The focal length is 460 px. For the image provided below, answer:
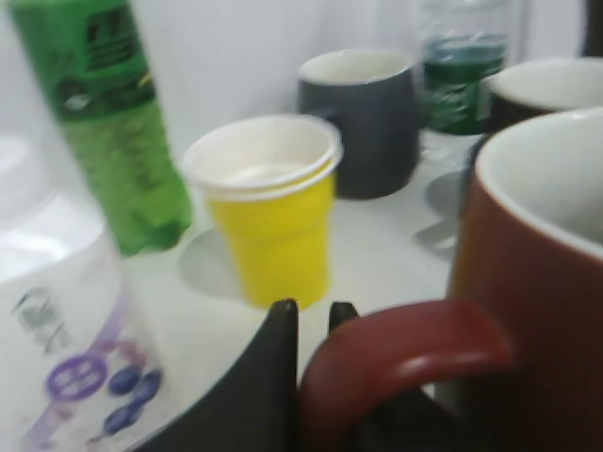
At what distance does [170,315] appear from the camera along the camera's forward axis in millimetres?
258

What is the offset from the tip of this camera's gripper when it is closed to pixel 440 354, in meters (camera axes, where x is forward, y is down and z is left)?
(-0.048, -0.013, -0.019)

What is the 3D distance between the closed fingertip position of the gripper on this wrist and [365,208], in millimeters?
221

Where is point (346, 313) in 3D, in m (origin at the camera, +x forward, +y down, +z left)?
(0.106, 0.023, -0.010)

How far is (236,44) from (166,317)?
23.6 cm

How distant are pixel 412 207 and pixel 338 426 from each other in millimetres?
270

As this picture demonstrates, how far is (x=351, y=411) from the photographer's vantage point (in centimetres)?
7.0

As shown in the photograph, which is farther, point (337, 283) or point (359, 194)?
point (359, 194)

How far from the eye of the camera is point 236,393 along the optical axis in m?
0.076

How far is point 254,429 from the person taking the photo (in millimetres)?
65

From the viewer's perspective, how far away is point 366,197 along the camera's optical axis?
1.129 feet

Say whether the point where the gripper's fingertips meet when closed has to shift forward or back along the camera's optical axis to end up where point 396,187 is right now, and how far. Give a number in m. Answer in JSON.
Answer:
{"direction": "forward", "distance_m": 0.227}

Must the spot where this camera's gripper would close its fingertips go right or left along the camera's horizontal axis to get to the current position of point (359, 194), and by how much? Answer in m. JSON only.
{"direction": "right", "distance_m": 0.040}

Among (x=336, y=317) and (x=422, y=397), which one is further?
(x=336, y=317)

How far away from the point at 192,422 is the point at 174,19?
0.354 metres

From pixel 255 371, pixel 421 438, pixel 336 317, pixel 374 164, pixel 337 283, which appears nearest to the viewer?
pixel 421 438

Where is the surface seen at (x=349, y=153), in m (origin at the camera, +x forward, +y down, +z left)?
(0.329, -0.041, -0.034)

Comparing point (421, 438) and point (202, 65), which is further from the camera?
point (202, 65)

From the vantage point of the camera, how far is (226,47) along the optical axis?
1.259 feet

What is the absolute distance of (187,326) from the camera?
0.822ft

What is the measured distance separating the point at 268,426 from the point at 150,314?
212 millimetres

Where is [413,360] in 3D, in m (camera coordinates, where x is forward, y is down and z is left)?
(0.070, 0.023, -0.017)

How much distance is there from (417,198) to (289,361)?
26.8 cm

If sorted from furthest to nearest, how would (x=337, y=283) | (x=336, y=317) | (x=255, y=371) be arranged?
(x=337, y=283)
(x=336, y=317)
(x=255, y=371)

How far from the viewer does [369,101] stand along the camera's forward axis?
316 millimetres

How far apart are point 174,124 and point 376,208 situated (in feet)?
0.597

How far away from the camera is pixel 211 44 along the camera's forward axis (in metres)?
0.378
